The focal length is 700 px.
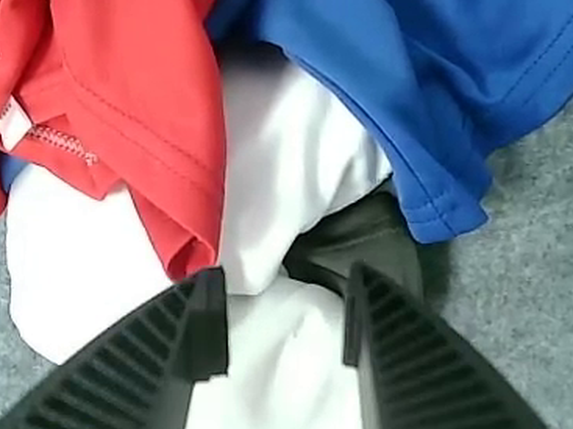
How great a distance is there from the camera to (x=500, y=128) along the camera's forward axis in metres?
0.254

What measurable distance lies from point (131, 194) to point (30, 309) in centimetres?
8.9

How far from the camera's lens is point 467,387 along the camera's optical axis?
9.5 cm

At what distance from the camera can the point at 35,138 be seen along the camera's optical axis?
0.253 m

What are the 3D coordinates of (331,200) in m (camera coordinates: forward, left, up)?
(0.234, -0.015, 0.005)

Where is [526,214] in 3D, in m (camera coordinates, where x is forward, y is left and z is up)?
(0.256, -0.086, 0.000)

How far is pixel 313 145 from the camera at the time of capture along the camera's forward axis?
0.221 m

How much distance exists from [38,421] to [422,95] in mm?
171

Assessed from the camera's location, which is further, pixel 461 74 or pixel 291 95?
pixel 461 74

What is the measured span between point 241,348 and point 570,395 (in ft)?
0.372

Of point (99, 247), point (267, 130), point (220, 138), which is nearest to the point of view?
point (220, 138)

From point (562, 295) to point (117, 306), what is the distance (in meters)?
0.155

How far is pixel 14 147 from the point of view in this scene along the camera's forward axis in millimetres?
253

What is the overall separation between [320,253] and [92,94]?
10.2 centimetres

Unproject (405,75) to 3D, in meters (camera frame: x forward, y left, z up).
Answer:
(0.220, -0.037, 0.044)

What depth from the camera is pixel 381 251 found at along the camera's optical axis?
245 mm

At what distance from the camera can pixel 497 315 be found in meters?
0.259

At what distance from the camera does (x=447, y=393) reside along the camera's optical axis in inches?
3.72

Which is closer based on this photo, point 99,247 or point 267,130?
point 267,130

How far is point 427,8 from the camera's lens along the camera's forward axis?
24.7 cm

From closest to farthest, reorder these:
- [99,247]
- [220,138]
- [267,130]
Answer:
[220,138]
[267,130]
[99,247]

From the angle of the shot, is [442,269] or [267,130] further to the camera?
[442,269]

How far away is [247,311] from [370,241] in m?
0.049
